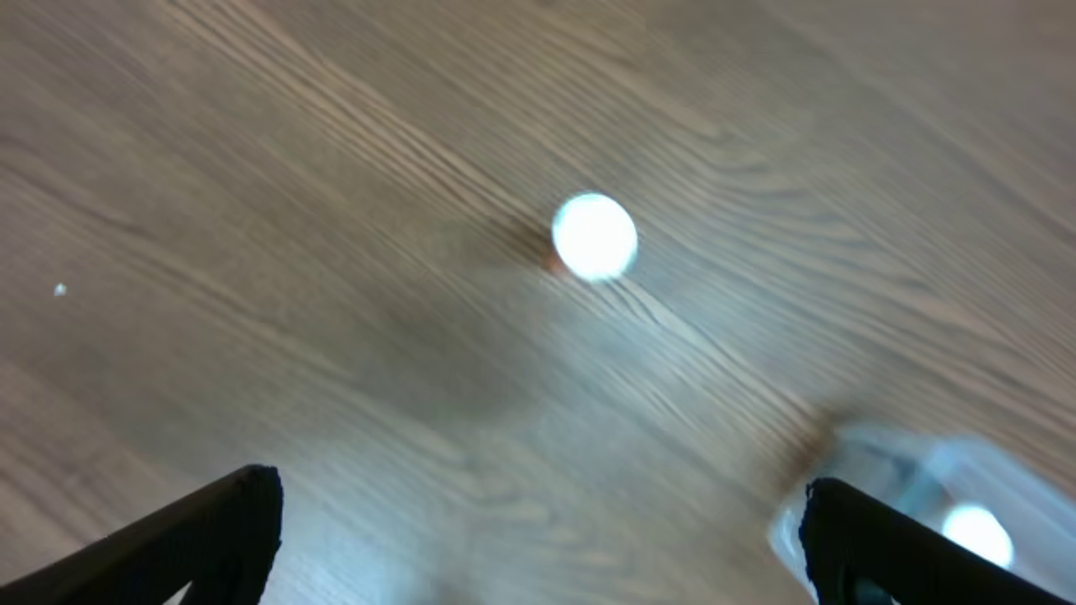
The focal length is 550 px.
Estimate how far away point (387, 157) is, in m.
0.363
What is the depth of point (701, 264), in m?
0.373
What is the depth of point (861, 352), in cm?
37.9
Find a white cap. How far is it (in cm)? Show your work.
Pixel: (596, 237)
Edges: (595, 194), (595, 279)
Size in the image = 279 - 194 = 85 px
Actual size ≈ 3.7 cm
Depth = focal length × actual size / size in the image = 550 × 3.7 / 85 = 23.9 cm
